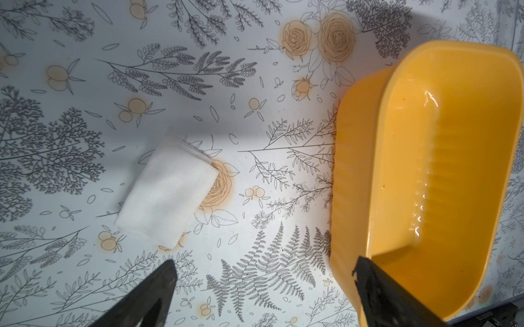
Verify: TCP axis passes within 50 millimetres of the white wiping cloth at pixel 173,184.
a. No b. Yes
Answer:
a
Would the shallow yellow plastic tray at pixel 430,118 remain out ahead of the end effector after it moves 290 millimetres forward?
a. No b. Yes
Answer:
a
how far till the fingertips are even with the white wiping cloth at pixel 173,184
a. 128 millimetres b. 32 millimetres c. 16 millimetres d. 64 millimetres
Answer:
d
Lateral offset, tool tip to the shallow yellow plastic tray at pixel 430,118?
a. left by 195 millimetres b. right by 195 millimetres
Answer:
b
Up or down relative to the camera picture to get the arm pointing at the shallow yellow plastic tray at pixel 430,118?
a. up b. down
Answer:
a
